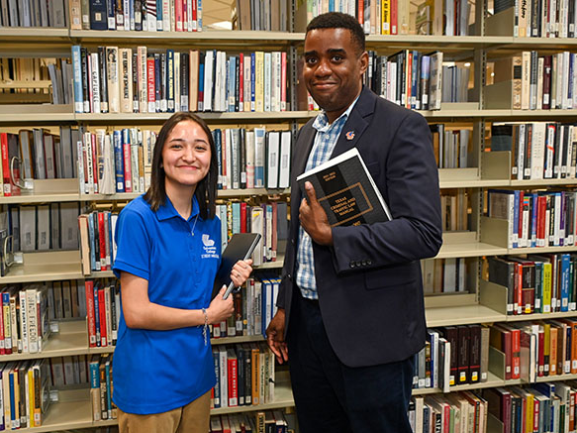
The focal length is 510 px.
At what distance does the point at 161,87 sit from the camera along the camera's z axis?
90.9 inches

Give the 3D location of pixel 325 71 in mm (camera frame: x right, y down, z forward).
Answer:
(116, -459, 1623)

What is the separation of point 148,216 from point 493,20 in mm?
2157

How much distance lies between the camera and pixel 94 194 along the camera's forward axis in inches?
88.7

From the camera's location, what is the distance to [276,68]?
2.42 m

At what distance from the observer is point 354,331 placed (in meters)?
1.58

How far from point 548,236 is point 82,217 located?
234 cm

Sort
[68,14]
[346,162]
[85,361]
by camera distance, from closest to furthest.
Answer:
[346,162] → [68,14] → [85,361]

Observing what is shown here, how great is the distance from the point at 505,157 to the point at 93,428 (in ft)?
8.37

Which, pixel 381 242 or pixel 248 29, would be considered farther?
pixel 248 29

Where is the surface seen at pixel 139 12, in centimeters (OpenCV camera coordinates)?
(-67, -91, 225)

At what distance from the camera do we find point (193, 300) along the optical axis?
1666 millimetres

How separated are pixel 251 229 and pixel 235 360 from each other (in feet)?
2.13

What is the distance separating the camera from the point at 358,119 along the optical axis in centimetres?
162

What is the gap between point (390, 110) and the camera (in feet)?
5.25

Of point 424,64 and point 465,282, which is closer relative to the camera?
point 424,64

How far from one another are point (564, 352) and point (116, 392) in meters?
2.35

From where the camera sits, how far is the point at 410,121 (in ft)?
5.08

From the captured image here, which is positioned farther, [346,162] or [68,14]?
[68,14]

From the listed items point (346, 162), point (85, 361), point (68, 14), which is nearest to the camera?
point (346, 162)

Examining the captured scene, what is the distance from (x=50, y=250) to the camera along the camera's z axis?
2476 mm

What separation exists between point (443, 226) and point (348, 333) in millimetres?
1521

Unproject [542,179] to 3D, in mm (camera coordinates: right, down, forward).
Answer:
(1316, -190, 2694)
